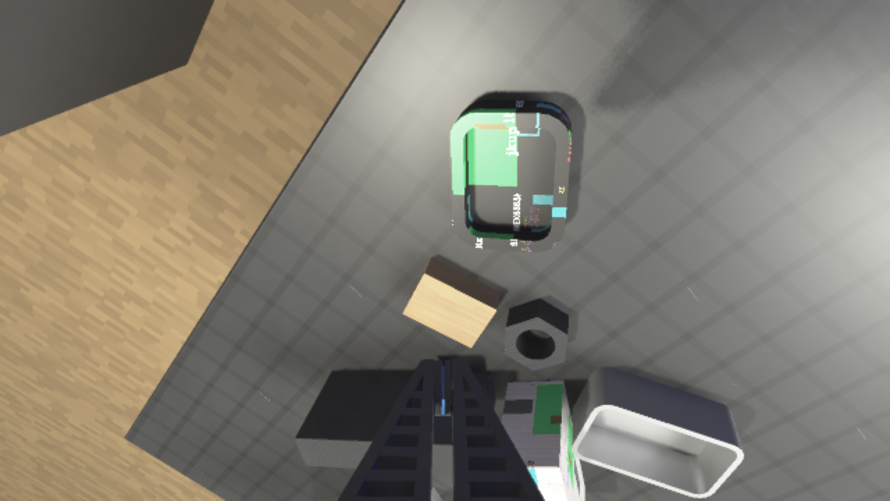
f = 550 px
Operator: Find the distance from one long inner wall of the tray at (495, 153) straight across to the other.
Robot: 48 mm
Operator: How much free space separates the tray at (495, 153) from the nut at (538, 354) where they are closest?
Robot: 47 mm
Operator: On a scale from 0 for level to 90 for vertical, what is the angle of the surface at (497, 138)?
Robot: 0 deg
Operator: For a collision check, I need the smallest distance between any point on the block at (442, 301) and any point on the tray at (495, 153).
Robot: 34 mm
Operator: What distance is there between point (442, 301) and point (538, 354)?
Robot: 73 mm
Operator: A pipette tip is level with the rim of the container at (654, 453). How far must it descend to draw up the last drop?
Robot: 31 mm
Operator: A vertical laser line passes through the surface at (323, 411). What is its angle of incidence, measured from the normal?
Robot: 90 deg
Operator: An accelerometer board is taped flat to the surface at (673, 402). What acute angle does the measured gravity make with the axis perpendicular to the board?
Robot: 90 deg
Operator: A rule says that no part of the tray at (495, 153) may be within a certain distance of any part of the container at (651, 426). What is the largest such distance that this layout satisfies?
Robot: 109 mm
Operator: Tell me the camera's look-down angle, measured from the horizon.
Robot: 56 deg
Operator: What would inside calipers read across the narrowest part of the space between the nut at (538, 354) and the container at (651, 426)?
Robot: 31 mm
